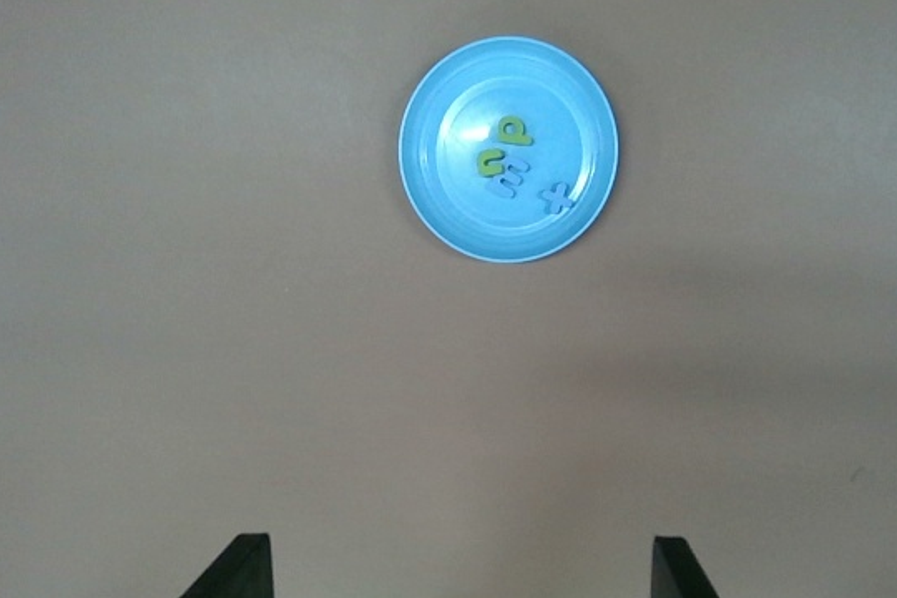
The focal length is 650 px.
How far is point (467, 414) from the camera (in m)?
0.673
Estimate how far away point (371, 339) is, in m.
0.658
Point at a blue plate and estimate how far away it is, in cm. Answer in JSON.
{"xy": [509, 138], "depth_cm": 59.9}
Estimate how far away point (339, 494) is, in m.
0.701
